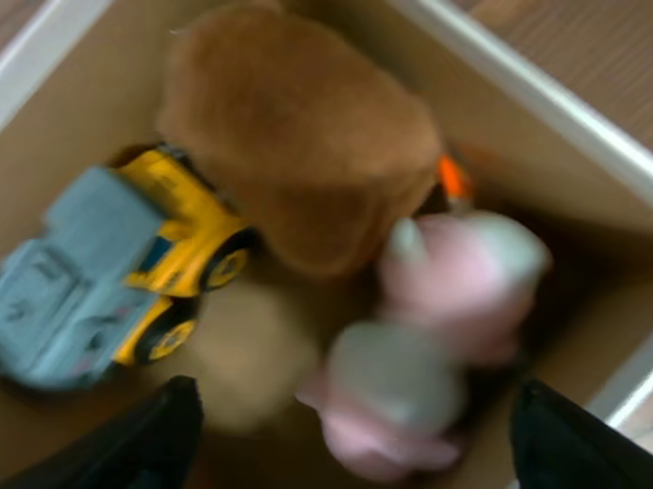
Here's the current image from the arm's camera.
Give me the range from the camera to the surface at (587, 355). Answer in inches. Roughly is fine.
5 in
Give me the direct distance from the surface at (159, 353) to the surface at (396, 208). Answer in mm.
136 mm
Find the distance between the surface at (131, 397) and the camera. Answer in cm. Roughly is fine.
21 cm
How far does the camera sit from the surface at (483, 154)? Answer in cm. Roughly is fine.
16 cm
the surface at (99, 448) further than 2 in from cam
yes
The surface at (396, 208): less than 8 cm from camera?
no
